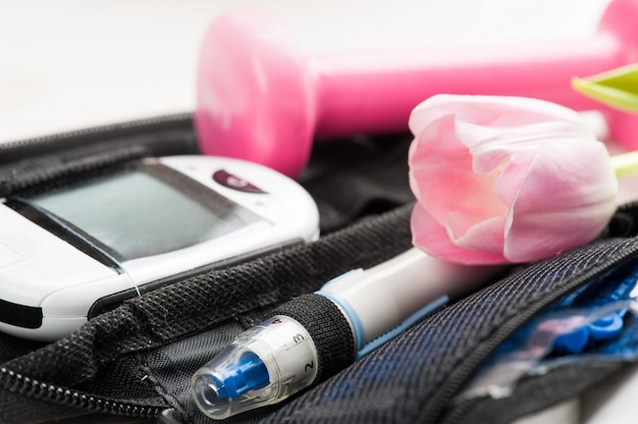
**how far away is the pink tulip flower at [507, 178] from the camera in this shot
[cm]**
Somewhere near 29.3 cm.

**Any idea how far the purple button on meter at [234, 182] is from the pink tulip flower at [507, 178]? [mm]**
Looks like 94 mm.

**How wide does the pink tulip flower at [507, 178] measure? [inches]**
It's about 1.6 in across.

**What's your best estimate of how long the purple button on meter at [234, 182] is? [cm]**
1.6 cm end to end.

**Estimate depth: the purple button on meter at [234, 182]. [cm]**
Depth: 35.6 cm.

